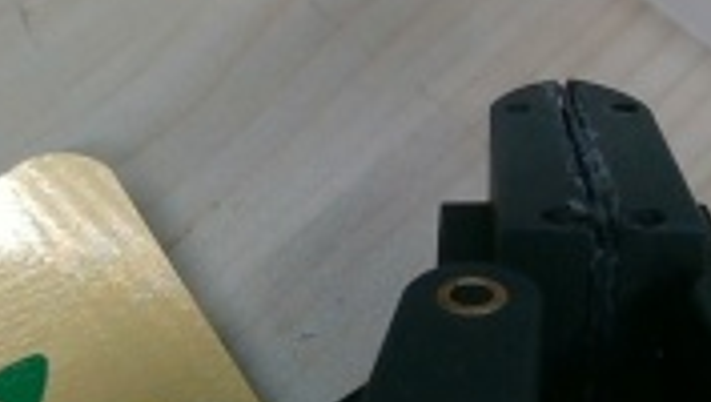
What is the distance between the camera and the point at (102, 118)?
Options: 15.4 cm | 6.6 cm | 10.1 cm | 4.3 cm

15.4 cm

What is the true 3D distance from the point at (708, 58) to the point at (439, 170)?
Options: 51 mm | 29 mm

51 mm

